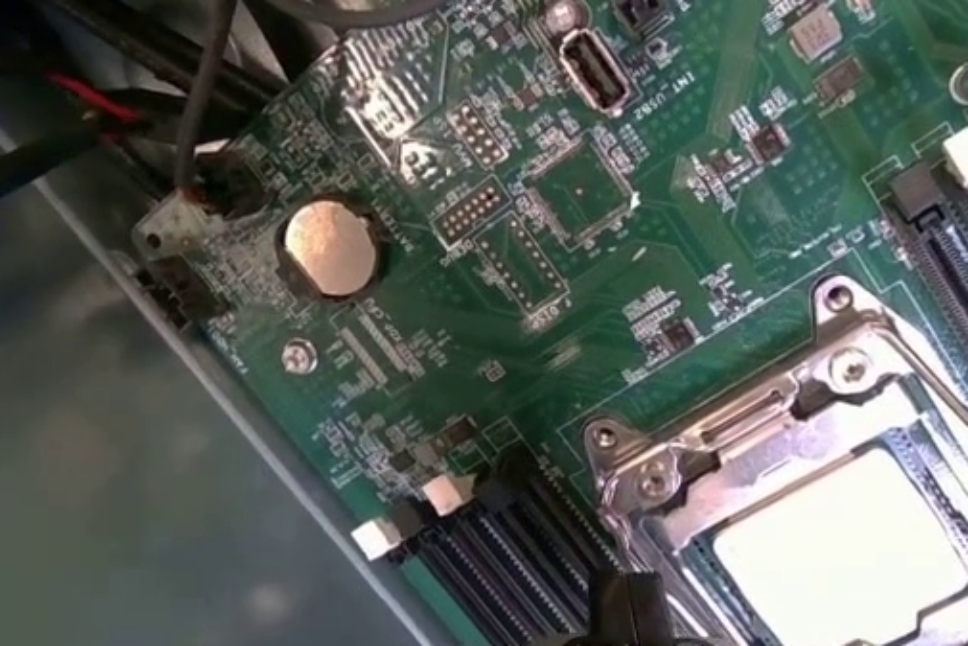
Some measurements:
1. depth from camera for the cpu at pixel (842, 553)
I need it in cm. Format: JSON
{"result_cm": 15.8}
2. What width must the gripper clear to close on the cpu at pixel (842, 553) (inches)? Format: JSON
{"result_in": 1.7}
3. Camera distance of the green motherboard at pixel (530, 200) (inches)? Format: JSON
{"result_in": 6.0}
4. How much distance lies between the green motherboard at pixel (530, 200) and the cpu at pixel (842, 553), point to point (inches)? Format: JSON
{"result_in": 3.9}
